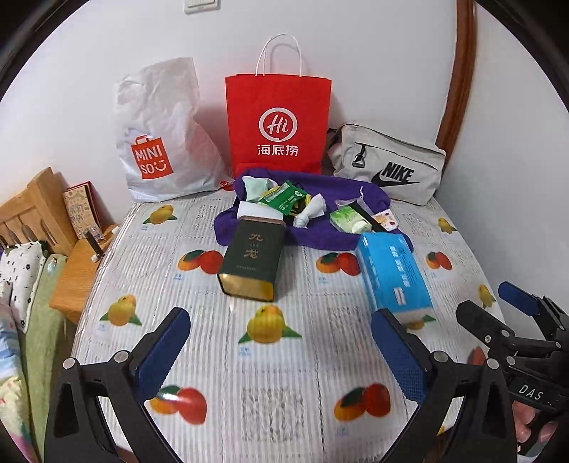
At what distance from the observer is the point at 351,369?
10.13 inches

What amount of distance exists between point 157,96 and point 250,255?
344 mm

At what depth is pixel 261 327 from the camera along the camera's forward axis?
298 mm

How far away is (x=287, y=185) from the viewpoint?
45.6 cm

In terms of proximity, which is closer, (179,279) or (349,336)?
(349,336)

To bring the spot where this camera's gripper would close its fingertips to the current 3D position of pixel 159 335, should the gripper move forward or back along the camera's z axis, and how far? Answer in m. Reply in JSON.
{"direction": "back", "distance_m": 0.053}

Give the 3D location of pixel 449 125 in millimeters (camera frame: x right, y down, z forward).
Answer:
(594, -429, 504)

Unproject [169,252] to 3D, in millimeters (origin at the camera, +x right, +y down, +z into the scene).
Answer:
(-212, 10, 377)

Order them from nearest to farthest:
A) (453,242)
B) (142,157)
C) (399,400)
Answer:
(399,400) → (142,157) → (453,242)

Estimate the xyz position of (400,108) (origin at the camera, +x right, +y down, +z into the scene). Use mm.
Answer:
(380, -440, 513)

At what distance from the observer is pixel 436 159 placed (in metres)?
0.472

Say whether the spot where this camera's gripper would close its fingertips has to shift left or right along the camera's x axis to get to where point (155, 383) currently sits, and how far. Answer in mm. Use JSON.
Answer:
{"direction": "left", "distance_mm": 50}

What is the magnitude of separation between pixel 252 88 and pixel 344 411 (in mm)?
584

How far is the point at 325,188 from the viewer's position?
0.525m

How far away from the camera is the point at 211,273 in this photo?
355 mm

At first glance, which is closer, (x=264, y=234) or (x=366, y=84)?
(x=264, y=234)

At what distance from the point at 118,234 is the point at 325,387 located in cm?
50.5

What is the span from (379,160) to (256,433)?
602 mm

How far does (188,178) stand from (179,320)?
1.376 ft

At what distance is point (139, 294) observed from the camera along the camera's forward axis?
0.312 m

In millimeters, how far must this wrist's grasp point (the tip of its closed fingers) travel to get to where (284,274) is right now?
233

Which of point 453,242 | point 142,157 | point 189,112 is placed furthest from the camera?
point 453,242

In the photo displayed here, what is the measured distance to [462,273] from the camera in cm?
37.5

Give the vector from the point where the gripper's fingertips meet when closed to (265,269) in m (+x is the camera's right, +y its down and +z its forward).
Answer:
(-0.020, -0.006, 0.161)

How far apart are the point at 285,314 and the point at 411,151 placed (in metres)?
0.522

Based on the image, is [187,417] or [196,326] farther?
[196,326]

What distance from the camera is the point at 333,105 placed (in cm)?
51.2
